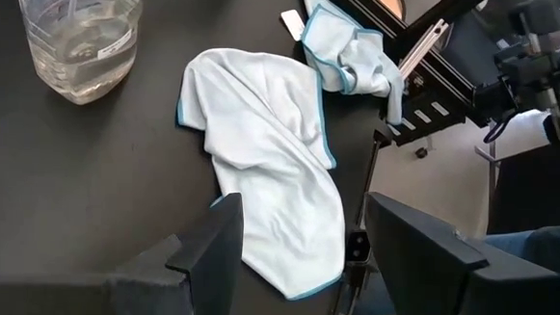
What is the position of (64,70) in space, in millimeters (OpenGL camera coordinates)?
(-177, 71, -250)

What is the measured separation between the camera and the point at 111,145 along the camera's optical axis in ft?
1.048

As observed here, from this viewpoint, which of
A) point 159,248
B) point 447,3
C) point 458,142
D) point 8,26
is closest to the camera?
point 159,248

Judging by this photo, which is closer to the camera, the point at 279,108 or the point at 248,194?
the point at 248,194

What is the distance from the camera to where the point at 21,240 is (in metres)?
0.262

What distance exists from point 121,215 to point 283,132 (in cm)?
20.4

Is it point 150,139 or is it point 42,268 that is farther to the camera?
point 150,139

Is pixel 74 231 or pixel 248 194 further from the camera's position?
pixel 248 194

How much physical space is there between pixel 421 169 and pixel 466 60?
639 millimetres

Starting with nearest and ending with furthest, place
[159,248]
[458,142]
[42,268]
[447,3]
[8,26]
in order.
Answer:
[159,248] → [42,268] → [8,26] → [447,3] → [458,142]

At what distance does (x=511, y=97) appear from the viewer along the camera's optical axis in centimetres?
61.6

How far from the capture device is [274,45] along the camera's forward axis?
473 mm

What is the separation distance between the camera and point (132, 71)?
1.158ft

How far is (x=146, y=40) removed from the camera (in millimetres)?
372

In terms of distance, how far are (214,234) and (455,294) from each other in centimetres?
5.2

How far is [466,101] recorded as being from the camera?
66.0cm

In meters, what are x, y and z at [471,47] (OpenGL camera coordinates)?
(0.940, 0.539, -1.538)

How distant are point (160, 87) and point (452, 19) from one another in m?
0.488

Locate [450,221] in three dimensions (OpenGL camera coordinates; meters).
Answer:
(0.985, -0.368, -1.819)

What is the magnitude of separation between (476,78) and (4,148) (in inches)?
67.60

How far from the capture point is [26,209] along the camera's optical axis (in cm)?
27.0

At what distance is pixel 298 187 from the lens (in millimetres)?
381

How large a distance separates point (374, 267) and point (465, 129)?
87.91 inches
